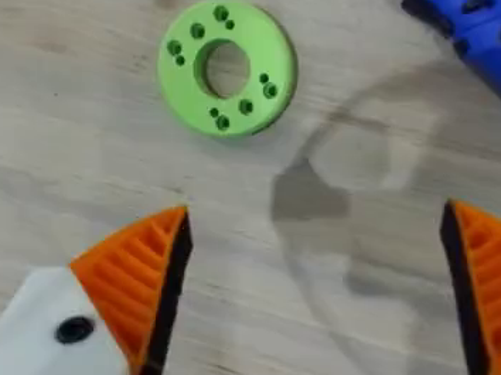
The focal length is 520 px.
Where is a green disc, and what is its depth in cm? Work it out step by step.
Position in the image: (220, 21)
Edge pixels: (157, 68), (296, 68)
Size in the image = 296 - 157 = 139 px
Physical size ~ 9.2 cm
Depth = focal length * physical size / size in the image = 520 * 9.2 / 139 = 34.4 cm
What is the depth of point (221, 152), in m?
0.364
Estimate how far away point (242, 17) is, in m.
0.326
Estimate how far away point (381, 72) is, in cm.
33.8
